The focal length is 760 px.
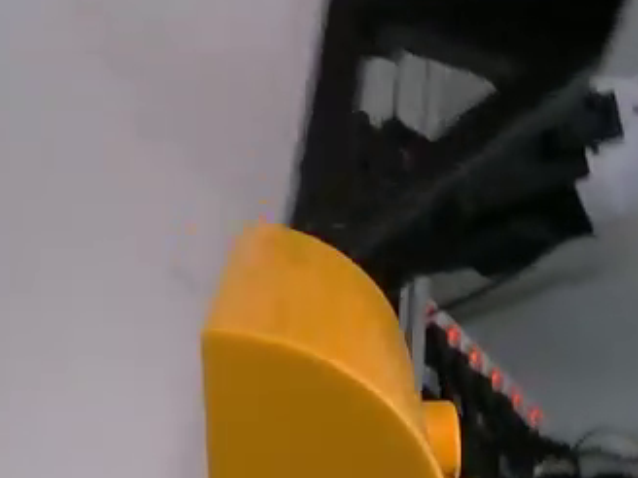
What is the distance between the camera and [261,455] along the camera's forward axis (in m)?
0.060

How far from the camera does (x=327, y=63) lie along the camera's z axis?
17.6 centimetres

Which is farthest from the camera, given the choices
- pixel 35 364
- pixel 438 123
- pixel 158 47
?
pixel 438 123

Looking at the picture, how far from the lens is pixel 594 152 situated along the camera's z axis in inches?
14.89

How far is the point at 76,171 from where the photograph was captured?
0.393 metres

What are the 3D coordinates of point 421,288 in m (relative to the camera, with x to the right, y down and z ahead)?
(0.078, 0.039, 0.582)

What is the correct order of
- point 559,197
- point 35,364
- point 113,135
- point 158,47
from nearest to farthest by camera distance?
point 35,364 → point 559,197 → point 113,135 → point 158,47

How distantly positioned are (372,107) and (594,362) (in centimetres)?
104.3

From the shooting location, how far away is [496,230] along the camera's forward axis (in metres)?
0.404

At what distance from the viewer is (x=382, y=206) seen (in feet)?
0.519

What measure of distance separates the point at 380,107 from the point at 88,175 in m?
0.267

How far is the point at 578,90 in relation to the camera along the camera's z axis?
0.172 metres

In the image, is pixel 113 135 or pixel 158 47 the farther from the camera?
pixel 158 47

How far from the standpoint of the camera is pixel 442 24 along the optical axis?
17.7cm

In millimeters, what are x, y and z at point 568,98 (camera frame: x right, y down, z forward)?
(56, -32, 171)

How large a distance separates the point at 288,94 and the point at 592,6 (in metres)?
0.411

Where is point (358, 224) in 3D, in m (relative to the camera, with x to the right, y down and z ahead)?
(0.008, -0.003, 0.158)

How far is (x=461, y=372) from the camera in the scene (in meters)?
0.665

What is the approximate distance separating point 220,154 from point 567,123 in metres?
0.214

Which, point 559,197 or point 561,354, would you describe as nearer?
point 559,197

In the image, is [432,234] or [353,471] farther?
[432,234]

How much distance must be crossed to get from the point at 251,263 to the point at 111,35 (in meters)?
0.399

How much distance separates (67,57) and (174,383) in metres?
0.182
